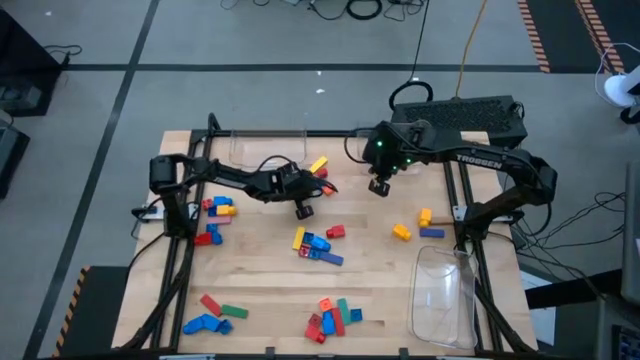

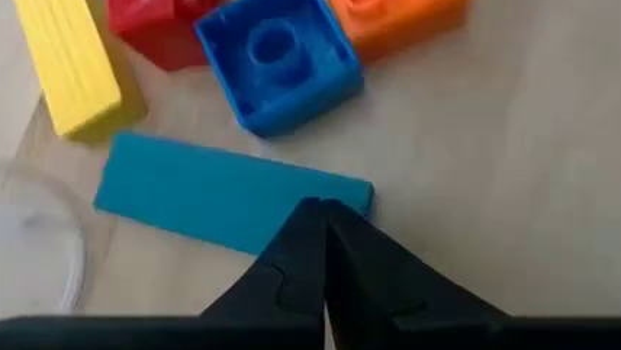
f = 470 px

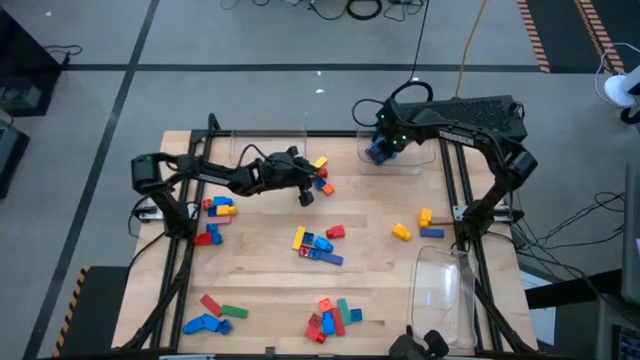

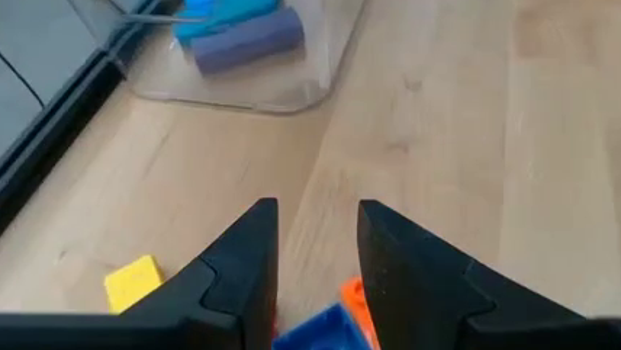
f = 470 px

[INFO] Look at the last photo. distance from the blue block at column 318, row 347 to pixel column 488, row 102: 170 mm
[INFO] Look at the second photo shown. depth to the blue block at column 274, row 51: 118 mm
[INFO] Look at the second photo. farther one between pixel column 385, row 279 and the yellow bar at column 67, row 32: The yellow bar at column 67, row 32
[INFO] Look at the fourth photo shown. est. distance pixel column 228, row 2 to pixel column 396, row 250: 294 mm
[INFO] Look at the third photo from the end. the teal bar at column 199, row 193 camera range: 125 mm
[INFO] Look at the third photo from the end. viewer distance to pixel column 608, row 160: 116 mm
